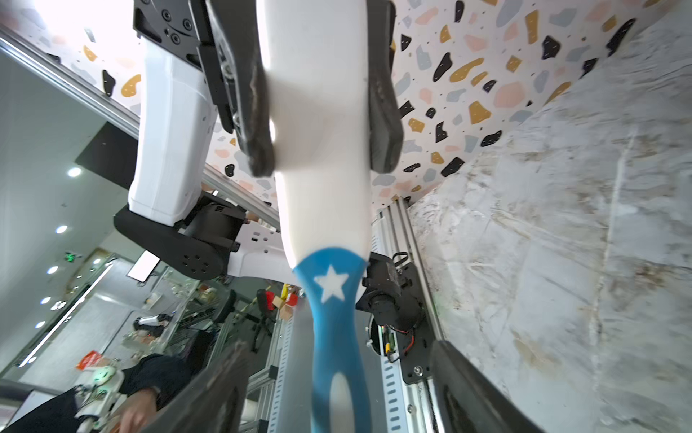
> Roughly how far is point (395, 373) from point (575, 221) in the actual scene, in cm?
35.0 cm
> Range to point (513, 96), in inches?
20.4 in
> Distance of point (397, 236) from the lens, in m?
0.602 m
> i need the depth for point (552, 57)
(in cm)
47.4 cm
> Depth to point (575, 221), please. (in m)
0.337 m
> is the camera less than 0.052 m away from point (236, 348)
no
